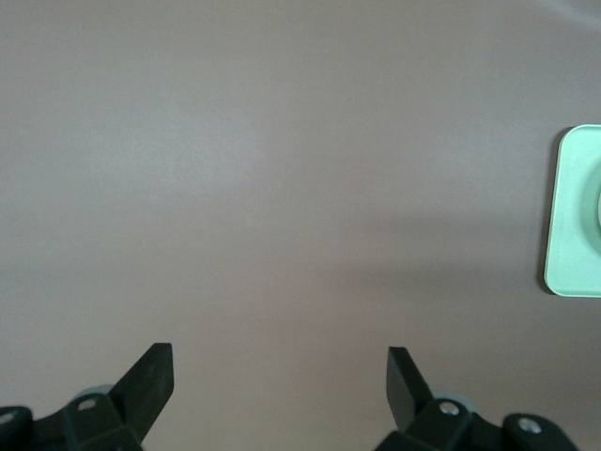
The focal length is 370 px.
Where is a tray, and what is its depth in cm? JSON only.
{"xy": [568, 216], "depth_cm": 56.5}
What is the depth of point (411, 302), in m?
0.58
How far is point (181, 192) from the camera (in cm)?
56.2
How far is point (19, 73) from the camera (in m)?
0.54
